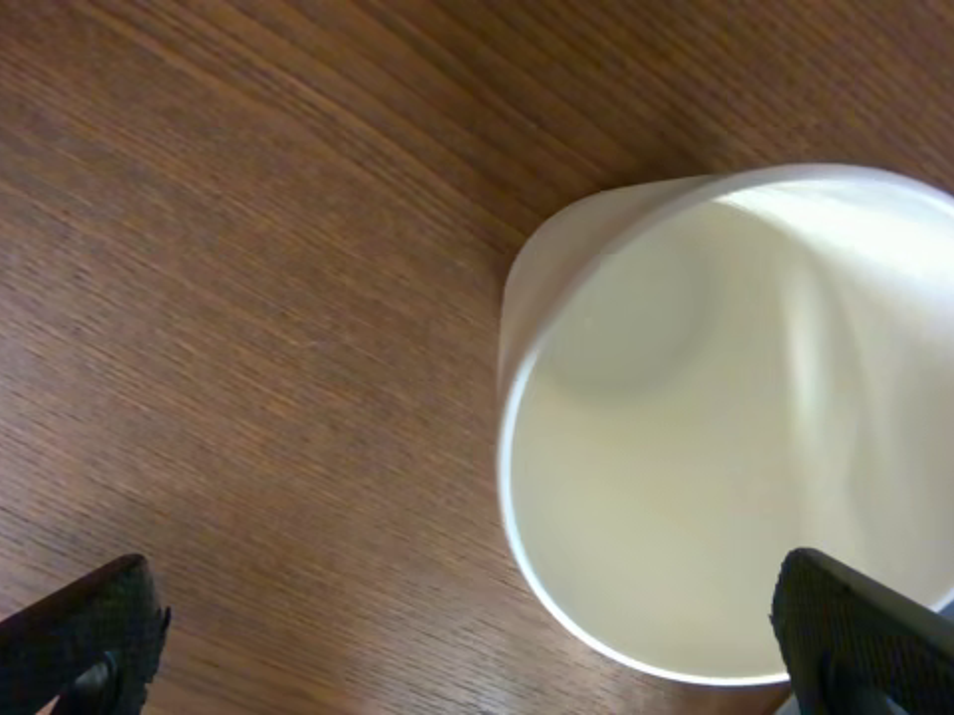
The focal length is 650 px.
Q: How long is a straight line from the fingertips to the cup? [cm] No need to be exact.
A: 8 centimetres.
